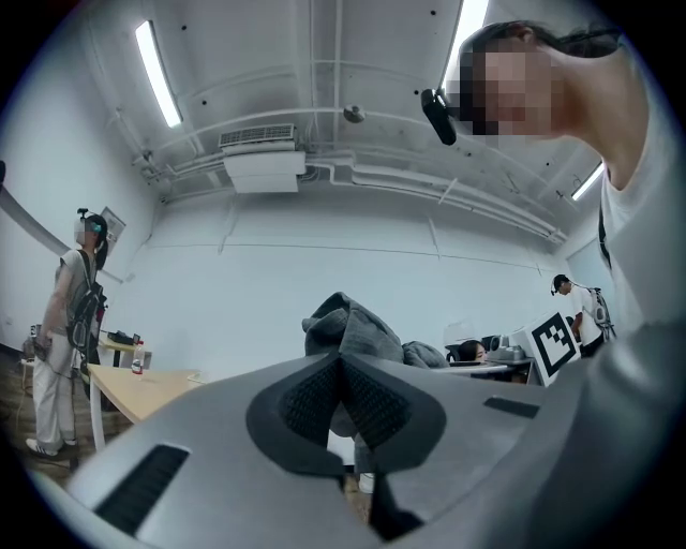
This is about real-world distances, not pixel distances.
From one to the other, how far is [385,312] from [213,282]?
1.86 metres

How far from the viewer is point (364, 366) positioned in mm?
83

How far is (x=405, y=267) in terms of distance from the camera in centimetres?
174.5

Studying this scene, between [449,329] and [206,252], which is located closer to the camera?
[449,329]

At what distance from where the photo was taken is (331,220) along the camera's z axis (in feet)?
6.48

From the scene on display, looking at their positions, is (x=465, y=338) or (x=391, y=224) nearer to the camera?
(x=465, y=338)

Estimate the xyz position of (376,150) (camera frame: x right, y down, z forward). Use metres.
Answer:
(0.423, -1.534, 1.708)

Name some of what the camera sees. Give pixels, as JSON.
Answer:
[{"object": "cloth", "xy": [359, 332]}]

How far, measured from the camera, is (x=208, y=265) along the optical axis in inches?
62.97

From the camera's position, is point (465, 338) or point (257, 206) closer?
point (465, 338)

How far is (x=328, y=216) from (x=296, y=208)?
0.46m

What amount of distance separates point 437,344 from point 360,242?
4.499 feet

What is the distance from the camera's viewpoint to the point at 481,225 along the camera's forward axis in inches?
86.19

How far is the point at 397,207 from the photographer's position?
2148mm

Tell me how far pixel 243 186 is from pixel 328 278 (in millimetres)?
1649

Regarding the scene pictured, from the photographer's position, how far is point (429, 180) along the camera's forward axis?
5.191 ft

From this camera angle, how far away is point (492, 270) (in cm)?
183.0

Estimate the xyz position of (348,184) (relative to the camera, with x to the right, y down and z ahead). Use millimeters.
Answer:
(71, -1031, 1737)
